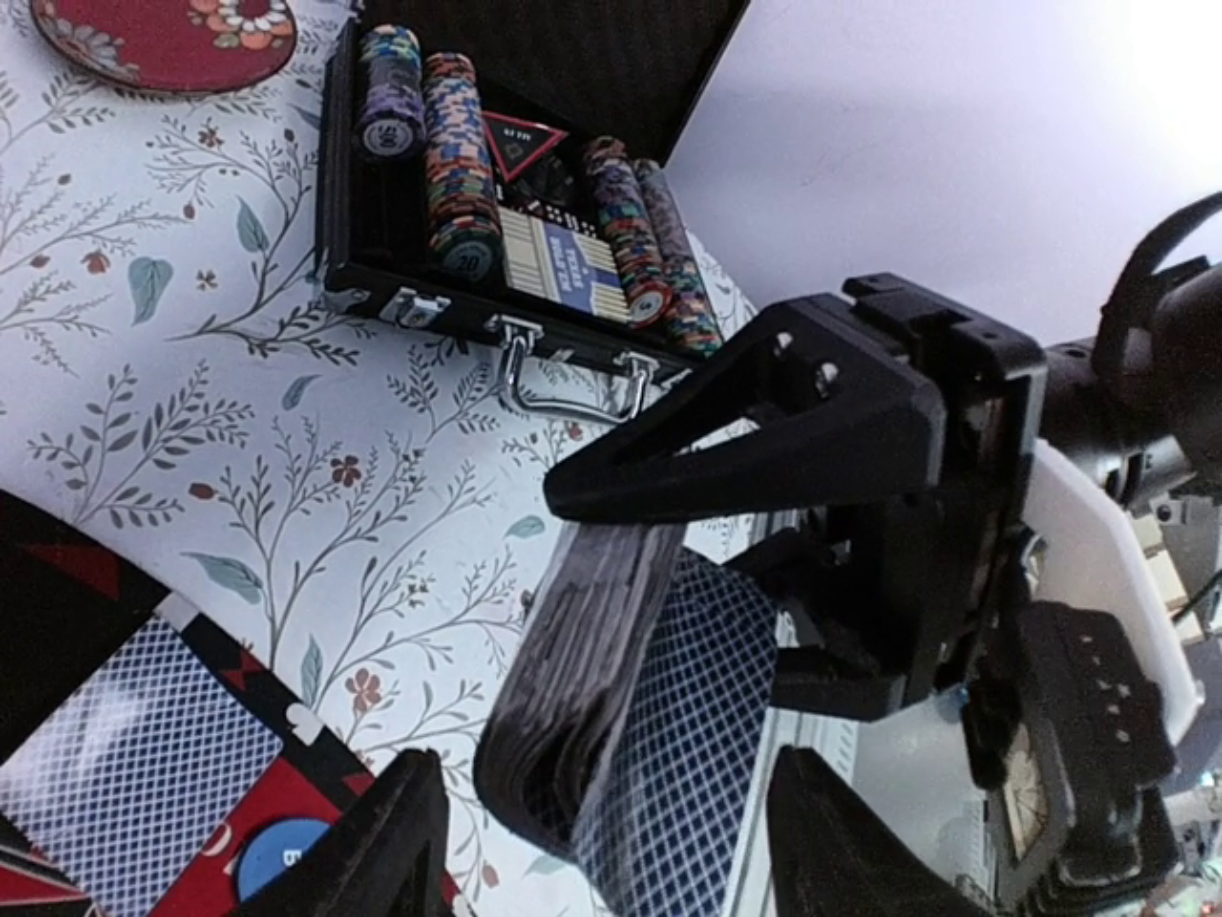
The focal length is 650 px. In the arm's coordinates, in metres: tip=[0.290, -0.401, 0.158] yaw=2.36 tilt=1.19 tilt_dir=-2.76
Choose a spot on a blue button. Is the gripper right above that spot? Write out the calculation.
Blue button: at (277, 845)
Spot straight below the gripper: (608, 779)
Offset right in the image: about -0.006 m
Offset up in the image: about -0.024 m
Image right, in the arm's axes = (cos(yaw), sin(yaw)) = (cos(2.36), sin(2.36)) = (-0.710, 0.704)
Image up, in the arm's axes = (-sin(yaw), cos(yaw)) = (-0.704, -0.710)
Move = offset right * image right + offset up * image up = -0.006 * (-0.710, 0.704) + (-0.024) * (-0.704, -0.710) = (0.021, 0.013) m
New position = tip + move = (0.290, -0.401) + (0.021, 0.013) = (0.311, -0.388) m
Length of the move = sqrt(0.021^2 + 0.013^2) = 0.025 m
Lined up (within 0.02 m)? 0.025 >= 0.02, so no
